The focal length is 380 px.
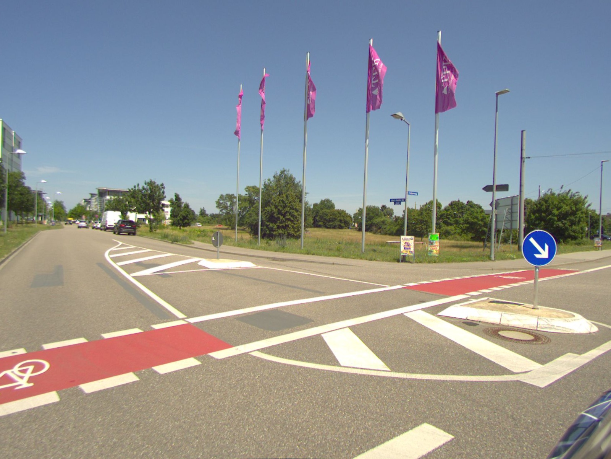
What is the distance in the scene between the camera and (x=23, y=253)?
1673 centimetres

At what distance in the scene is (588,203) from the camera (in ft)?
238

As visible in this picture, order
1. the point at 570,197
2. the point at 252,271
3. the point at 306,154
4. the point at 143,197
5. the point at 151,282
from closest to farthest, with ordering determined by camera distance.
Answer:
1. the point at 151,282
2. the point at 252,271
3. the point at 306,154
4. the point at 143,197
5. the point at 570,197

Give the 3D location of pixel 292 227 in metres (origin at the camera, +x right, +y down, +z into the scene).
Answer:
(-1.96, -0.23, 57.23)

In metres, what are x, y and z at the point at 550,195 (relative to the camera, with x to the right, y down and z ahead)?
(48.73, -6.55, 77.72)

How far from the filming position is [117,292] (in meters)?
8.20

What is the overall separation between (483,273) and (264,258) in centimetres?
921

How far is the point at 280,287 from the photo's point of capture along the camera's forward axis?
9.12 meters

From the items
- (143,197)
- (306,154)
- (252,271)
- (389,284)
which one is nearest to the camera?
(389,284)

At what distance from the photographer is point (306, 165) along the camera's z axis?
78.2 feet

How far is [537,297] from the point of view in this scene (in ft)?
28.9

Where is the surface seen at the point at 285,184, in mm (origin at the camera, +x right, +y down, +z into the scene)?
(-3689, -7744, 68509)

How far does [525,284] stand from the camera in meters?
10.9

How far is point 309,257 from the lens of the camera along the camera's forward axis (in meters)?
17.8

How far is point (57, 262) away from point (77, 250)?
16.9 feet

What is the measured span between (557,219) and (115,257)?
3163 inches

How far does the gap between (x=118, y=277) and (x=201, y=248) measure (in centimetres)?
1270

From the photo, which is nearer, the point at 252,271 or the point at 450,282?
the point at 450,282

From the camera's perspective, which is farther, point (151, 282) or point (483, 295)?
point (151, 282)

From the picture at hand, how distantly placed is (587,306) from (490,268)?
915cm

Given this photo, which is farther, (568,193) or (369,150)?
(568,193)

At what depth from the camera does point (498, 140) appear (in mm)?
20421

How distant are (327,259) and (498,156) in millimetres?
10868
